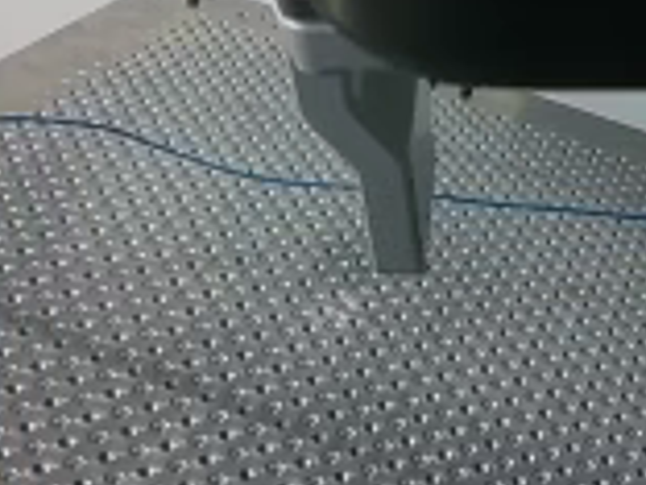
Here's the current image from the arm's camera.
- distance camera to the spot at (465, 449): 65.0 cm
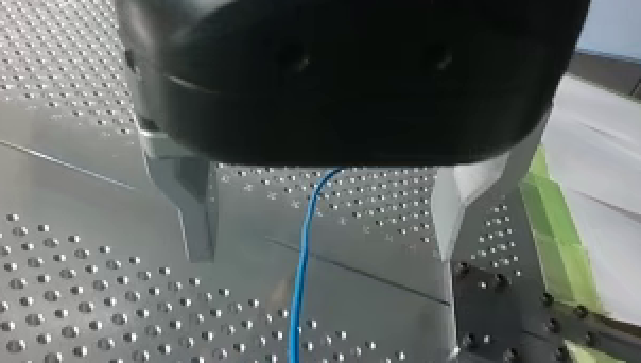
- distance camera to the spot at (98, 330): 34.6 cm
